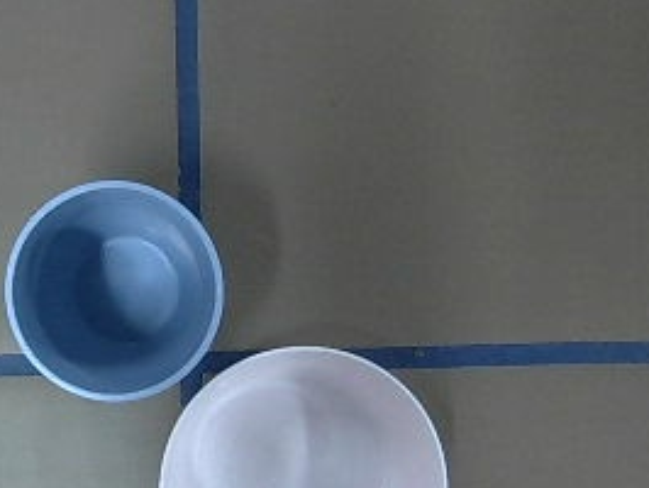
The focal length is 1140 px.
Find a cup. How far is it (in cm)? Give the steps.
Position in the image: (115, 286)
Endpoints: (114, 181), (114, 401)
Size in pixels = 401 − 181 = 220 px
True size ≈ 9.0 cm
Distance = focal length × true size ÷ size in pixels = 1140 × 9.0 ÷ 220 = 46.6 cm
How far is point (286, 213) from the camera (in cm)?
50.8
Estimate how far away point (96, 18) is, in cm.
50.0
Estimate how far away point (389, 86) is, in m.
0.501
